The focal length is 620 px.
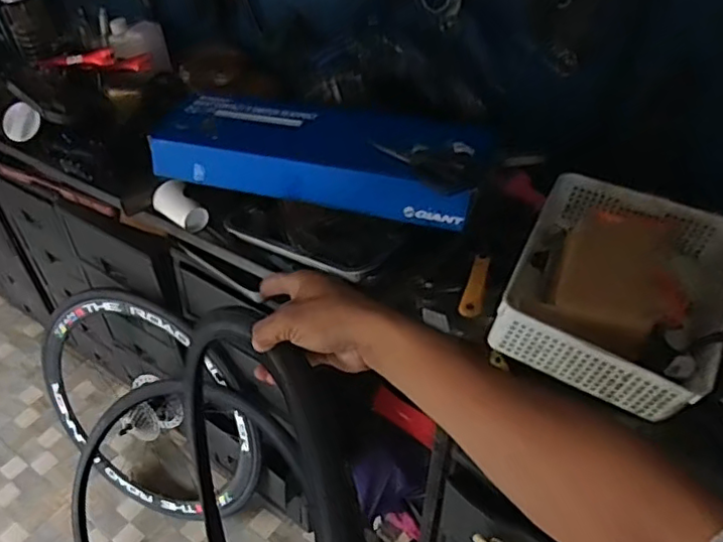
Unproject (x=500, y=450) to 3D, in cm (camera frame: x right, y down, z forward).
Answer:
(9.0, 12.3, 42.4)

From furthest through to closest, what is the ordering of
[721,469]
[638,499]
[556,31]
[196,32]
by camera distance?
[196,32] → [556,31] → [721,469] → [638,499]

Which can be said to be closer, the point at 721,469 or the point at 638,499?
the point at 638,499

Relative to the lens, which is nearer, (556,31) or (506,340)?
(506,340)

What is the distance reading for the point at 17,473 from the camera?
63.95 inches

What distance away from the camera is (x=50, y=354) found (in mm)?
1477

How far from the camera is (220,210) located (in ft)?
3.672

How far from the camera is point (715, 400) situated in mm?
813

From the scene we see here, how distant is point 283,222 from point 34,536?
4.055 feet

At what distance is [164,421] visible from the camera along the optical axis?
4.670 ft

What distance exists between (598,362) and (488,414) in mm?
394

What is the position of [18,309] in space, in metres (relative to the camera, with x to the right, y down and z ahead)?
(-1.280, 0.142, 2.138)

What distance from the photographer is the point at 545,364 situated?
82.5 cm

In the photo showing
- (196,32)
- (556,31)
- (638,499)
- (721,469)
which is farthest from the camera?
(196,32)

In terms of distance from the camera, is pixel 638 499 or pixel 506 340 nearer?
pixel 638 499

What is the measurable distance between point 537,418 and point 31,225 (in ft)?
5.160

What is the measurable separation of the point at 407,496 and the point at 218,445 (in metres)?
0.510

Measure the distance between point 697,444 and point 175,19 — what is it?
1245 mm

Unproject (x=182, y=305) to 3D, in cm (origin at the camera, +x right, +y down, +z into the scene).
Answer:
(-38.7, 7.7, 128.5)

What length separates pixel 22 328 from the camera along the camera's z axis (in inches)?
82.03

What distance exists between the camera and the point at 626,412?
81.6cm

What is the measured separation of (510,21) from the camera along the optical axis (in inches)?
39.53

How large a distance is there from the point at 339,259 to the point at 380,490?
2.485 feet
